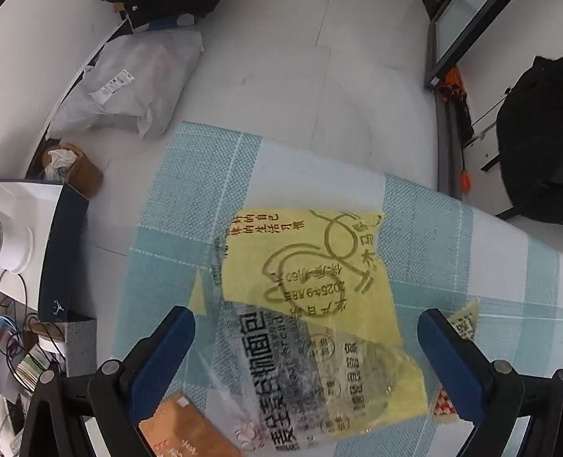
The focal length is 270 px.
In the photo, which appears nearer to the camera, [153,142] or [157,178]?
[157,178]

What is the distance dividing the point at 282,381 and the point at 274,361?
0.01m

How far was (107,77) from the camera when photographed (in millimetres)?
491

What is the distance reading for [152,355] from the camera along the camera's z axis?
7.2cm

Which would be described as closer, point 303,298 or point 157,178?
point 303,298

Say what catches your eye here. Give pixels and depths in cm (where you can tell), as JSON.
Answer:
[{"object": "flat orange-brown paper sachet", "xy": [195, 456]}, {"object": "small red-and-white checked wrapper", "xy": [460, 323], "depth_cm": 11.7}, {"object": "big yellow-and-clear printed plastic bag", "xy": [318, 323]}]

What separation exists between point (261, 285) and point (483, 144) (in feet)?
2.60

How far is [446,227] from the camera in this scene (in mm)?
144

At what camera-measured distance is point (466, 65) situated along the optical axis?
638 mm

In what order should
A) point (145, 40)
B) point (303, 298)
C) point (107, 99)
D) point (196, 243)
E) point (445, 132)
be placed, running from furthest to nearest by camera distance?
point (445, 132), point (145, 40), point (107, 99), point (196, 243), point (303, 298)

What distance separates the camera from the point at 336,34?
0.76m

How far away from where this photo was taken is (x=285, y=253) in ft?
0.35

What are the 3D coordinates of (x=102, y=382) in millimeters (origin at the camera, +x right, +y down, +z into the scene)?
(-54, 44, 55)

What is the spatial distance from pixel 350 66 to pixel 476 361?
888mm

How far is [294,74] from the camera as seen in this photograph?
27.08 inches

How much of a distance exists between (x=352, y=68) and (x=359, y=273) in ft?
2.75

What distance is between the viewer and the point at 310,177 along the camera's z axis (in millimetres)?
142

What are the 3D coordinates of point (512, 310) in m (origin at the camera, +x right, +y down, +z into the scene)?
(0.172, 0.061, 0.136)
